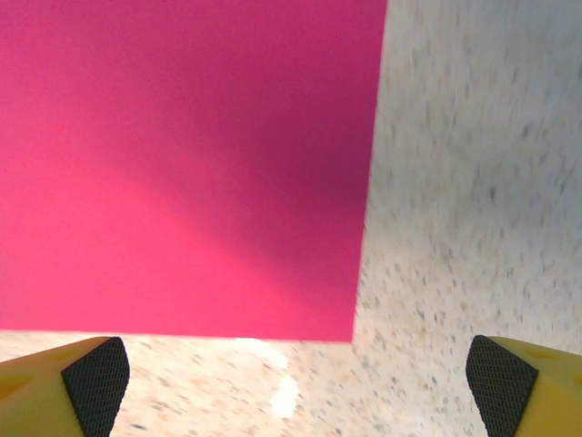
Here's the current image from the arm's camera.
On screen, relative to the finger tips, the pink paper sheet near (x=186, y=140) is higher.
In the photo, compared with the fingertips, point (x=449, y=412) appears lower.
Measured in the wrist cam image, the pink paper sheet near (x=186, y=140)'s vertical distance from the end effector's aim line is 1.4 inches up.
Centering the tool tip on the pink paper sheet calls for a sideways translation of 1.9 inches to the left.
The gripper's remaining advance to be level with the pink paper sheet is 3.5 inches.
